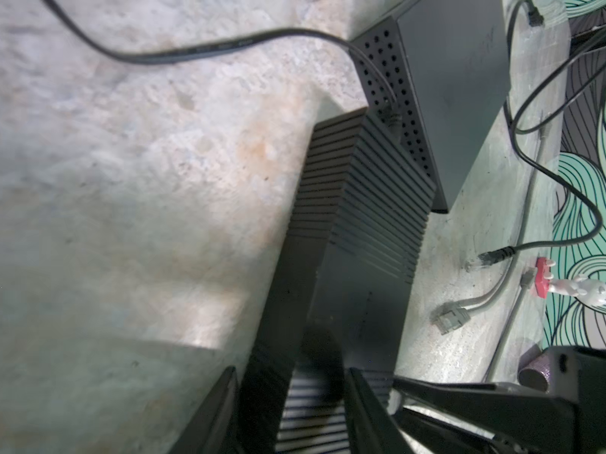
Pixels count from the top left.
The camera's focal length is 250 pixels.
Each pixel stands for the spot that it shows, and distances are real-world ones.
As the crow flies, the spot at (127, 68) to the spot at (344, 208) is 78 mm.
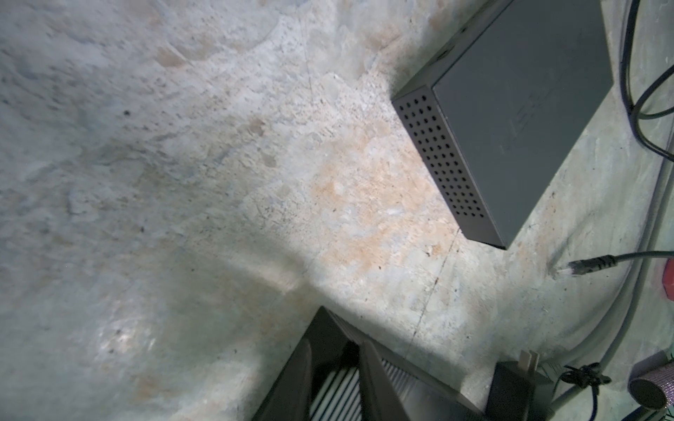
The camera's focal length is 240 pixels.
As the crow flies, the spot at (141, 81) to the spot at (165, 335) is 86 mm.
